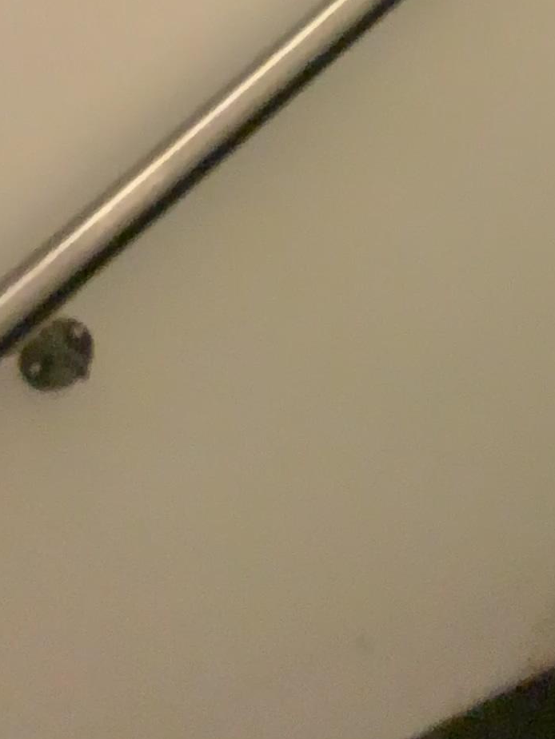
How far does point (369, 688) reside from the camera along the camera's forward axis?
1.39 m

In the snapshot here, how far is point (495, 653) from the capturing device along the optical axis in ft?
4.85

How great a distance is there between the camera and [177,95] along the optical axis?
102 cm

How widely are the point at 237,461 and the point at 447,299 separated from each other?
259mm

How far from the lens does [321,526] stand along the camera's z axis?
1.27 meters

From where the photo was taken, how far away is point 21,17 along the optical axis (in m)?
0.93

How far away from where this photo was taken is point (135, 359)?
108 centimetres

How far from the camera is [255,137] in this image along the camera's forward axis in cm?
107

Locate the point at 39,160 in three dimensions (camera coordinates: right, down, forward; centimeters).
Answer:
(-18, -16, 98)

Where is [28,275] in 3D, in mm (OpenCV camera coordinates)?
(-177, -68, 937)

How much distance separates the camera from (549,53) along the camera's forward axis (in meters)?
1.22

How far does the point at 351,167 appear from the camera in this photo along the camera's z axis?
1.13m

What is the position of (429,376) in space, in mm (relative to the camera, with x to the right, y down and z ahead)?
(149, 8, 1275)
